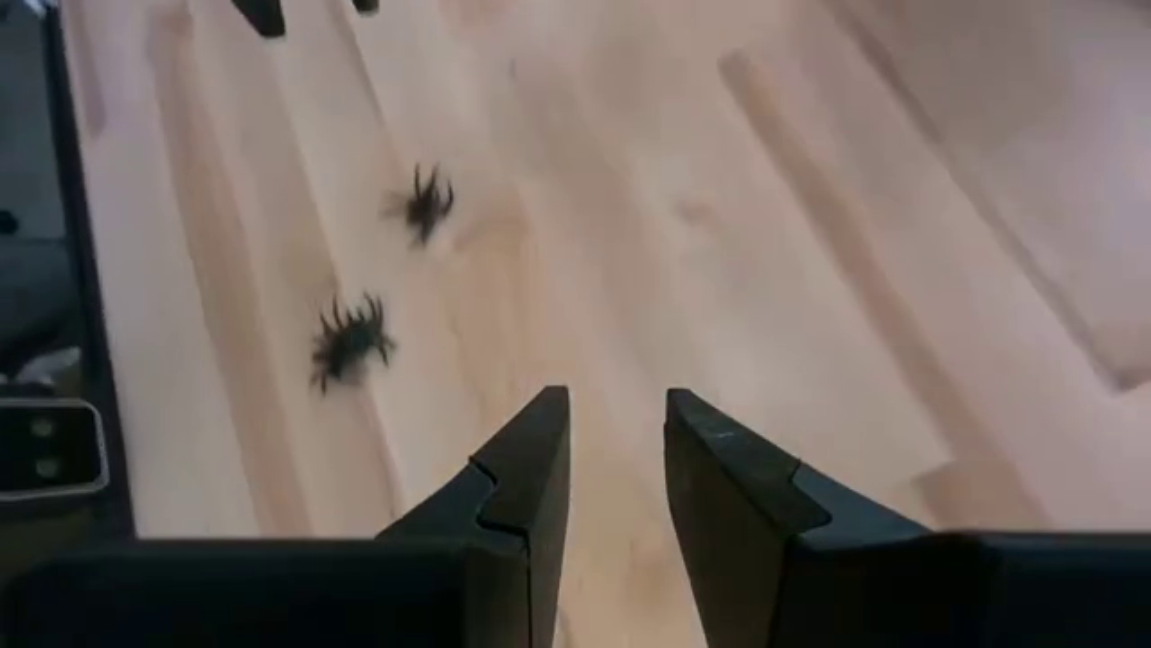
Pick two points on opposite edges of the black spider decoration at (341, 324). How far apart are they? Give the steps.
Physical size: about 3.3 cm
Endpoints: (333, 299), (356, 370)
Size in pixels = sqrt((356 - 333)^2 + (370 - 299)^2) = 75 px
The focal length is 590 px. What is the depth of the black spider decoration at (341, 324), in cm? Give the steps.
Depth = focal length * physical size / size in pixels = 590 * 3.3 / 75 = 26.0 cm
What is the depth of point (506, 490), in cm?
6.8
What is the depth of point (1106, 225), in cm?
16.3
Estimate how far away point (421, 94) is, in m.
0.26
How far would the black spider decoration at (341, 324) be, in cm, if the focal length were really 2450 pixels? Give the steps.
Depth = focal length * physical size / size in pixels = 2450 * 3.3 / 75 = 107.8 cm
